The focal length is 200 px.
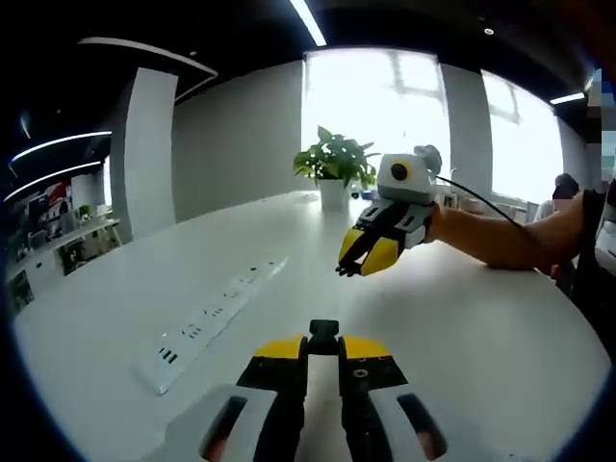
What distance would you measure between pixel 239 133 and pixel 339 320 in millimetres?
2744

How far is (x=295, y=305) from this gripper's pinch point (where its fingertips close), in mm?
120

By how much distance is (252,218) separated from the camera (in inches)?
28.18

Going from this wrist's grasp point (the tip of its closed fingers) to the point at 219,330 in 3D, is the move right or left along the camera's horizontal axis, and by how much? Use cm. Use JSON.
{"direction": "left", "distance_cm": 10.3}

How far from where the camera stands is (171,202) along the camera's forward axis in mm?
2034

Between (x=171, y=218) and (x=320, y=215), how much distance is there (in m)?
2.285

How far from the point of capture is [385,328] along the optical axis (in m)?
0.194

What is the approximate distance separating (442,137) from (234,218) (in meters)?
2.339

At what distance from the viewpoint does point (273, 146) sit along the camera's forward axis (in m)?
2.237

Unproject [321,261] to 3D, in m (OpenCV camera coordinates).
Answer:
(0.007, 0.033, 0.359)

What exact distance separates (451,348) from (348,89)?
103.60 inches

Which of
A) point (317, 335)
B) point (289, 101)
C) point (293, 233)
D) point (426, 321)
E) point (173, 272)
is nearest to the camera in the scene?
point (317, 335)

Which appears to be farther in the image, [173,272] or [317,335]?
[173,272]

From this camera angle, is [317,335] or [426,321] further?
[426,321]

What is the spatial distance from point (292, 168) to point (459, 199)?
1.878m

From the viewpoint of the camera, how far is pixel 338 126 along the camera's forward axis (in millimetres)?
2106

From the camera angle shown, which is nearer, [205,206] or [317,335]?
[317,335]

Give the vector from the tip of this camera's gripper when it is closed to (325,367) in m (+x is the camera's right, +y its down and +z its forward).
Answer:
(0.009, 0.056, 0.028)

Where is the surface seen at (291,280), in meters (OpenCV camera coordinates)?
(-0.039, 0.055, 0.295)

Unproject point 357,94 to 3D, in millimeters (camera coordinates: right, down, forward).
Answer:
(470, -1745, 1911)

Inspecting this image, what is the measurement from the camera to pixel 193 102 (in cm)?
218.9

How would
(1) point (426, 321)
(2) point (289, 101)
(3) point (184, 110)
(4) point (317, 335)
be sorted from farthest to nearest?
(3) point (184, 110) > (2) point (289, 101) > (1) point (426, 321) > (4) point (317, 335)

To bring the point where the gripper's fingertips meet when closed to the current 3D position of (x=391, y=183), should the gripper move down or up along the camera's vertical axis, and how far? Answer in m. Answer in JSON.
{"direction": "up", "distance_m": 0.126}

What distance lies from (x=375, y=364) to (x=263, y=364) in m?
0.047

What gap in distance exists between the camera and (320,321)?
0.136 meters

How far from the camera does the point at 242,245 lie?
0.438 m

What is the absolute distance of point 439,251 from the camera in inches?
15.44
